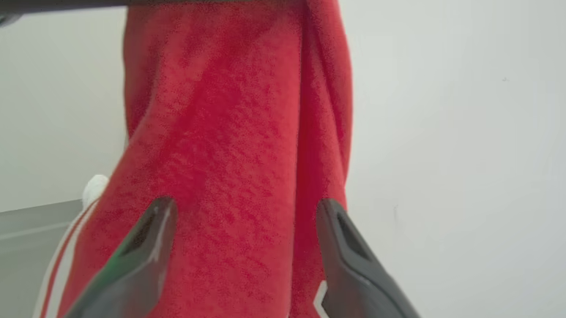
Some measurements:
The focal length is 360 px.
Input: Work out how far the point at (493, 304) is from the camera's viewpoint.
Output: About 52.4 centimetres
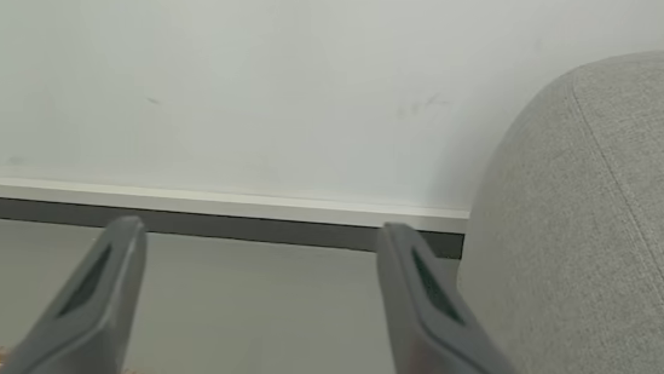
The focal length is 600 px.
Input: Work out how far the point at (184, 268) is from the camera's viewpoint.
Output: About 73.3 centimetres
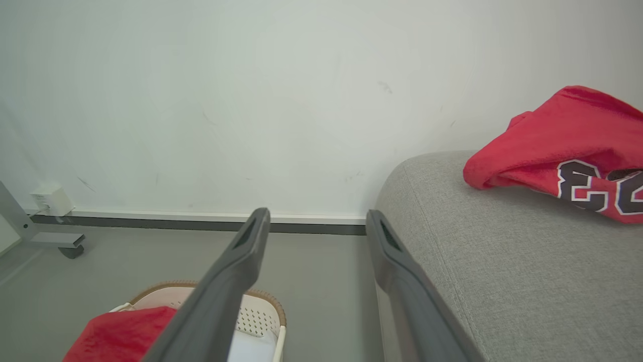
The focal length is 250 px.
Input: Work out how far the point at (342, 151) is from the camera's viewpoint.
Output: About 63.3 centimetres
